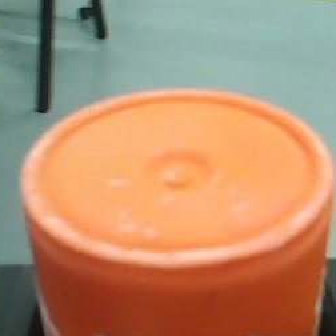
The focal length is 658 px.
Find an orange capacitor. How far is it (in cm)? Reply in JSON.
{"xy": [177, 268], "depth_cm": 7.7}
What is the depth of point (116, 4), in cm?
282.1
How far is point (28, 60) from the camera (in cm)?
239.6
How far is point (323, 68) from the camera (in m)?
2.360
